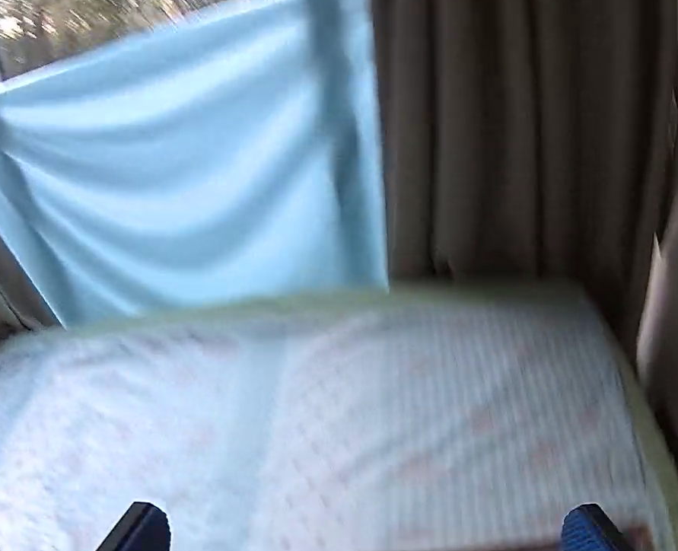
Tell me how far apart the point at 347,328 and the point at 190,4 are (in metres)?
0.91

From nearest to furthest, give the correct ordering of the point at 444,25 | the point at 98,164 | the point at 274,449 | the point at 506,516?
the point at 506,516
the point at 274,449
the point at 444,25
the point at 98,164

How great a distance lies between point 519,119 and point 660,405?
655 millimetres

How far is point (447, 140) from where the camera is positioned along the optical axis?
0.89 metres

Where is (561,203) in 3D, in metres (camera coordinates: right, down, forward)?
(0.460, -0.170, 0.908)

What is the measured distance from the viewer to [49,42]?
1077mm

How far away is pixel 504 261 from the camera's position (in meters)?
0.94

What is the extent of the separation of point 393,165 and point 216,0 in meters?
0.64

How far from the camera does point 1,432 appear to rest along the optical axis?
785 millimetres

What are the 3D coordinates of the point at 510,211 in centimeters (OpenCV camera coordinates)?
(34.7, -14.2, 92.2)

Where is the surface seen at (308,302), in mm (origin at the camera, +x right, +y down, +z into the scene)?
(-60, 53, 937)

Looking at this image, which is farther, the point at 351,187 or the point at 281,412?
the point at 351,187

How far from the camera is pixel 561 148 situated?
0.87 meters

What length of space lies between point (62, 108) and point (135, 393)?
789mm

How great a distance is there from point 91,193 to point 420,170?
2.741ft

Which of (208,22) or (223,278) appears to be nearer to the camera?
(208,22)

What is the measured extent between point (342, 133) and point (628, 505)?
0.93m

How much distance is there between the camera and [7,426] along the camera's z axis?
796 mm

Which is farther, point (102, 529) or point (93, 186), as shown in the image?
point (93, 186)

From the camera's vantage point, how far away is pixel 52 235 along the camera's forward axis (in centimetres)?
117.5

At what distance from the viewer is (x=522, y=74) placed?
823 mm

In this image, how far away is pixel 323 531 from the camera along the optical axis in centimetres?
52.1

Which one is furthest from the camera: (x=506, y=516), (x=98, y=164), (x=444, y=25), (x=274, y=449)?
(x=98, y=164)
